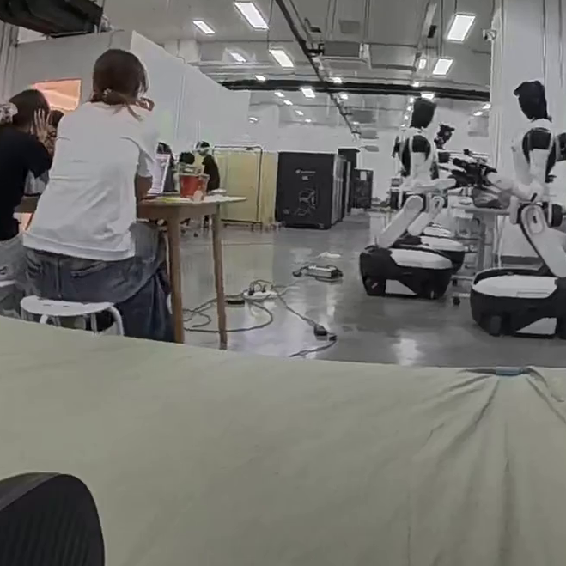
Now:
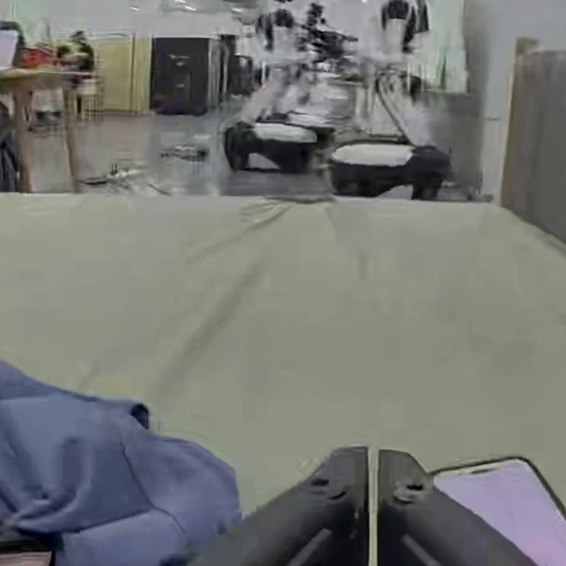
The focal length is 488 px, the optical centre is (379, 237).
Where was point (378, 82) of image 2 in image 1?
[520, 212]
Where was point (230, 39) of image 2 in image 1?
[351, 154]
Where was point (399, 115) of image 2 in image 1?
[540, 244]
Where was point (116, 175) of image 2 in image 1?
[253, 295]
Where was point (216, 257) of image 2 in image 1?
[460, 458]
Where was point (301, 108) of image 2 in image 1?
[430, 230]
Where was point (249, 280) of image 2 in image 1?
[509, 491]
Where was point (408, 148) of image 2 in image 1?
[551, 279]
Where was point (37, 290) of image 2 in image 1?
[288, 504]
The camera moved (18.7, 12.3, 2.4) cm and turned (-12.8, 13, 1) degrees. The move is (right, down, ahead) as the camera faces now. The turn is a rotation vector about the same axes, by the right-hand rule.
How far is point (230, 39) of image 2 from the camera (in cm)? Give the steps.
Match in image 1: (351, 154)
Lens distortion: too large to triangulate
Depth by eye: about 682.3 cm
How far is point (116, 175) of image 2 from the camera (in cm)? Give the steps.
Match in image 1: (253, 295)
Lens distortion: too large to triangulate
Depth by eye: about 301.4 cm
